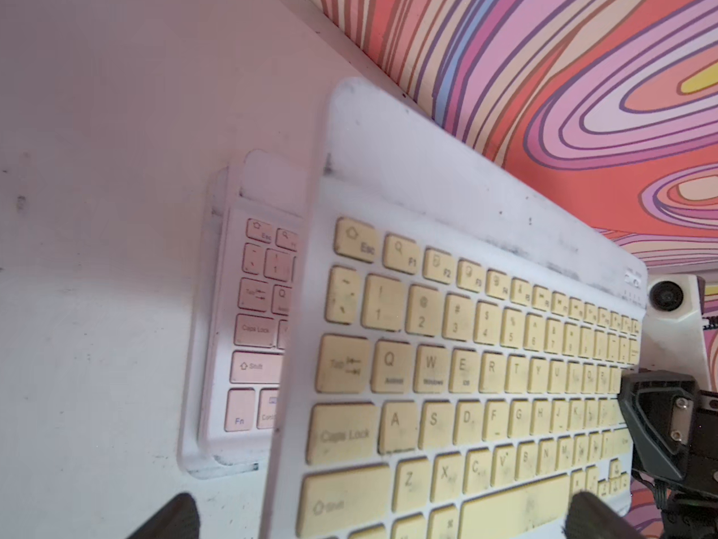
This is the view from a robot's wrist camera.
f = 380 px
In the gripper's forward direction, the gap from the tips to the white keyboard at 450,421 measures 3.8 centimetres.
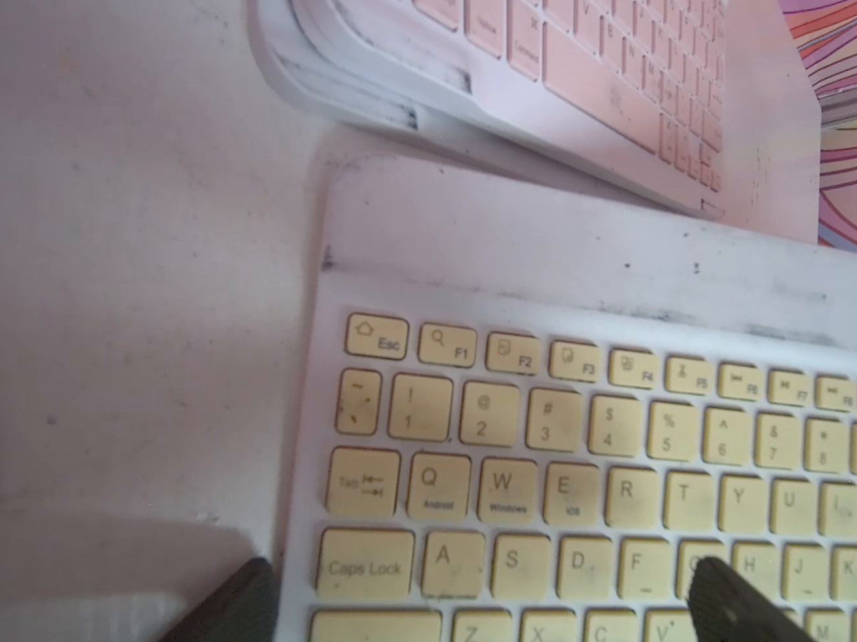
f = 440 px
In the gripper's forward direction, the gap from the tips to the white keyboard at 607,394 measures 3.6 centimetres.
